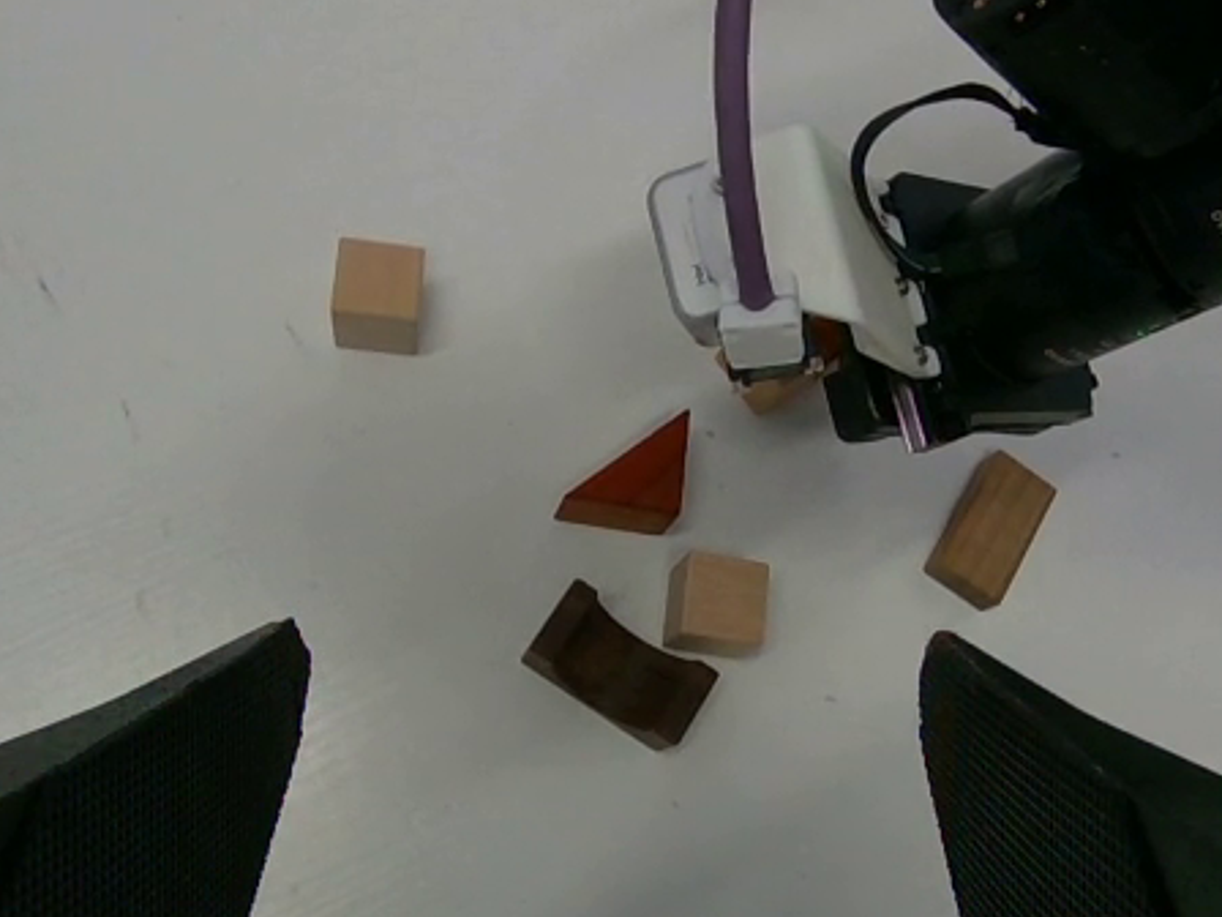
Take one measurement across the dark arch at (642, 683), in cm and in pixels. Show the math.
Physical size ≈ 5.9 cm
Endpoints: (549, 619), (694, 718)
Apparent size = √((694 - 549)² + (718 - 619)²) = 176 px
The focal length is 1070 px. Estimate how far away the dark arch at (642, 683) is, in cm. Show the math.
Distance = focal length × physical size / apparent size = 1070 × 5.9 / 176 = 35.9 cm
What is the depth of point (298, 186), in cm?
41.4
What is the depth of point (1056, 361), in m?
0.298
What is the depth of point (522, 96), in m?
0.449
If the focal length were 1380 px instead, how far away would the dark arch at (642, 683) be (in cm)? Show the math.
Distance = focal length × physical size / apparent size = 1380 × 5.9 / 176 = 46.3 cm
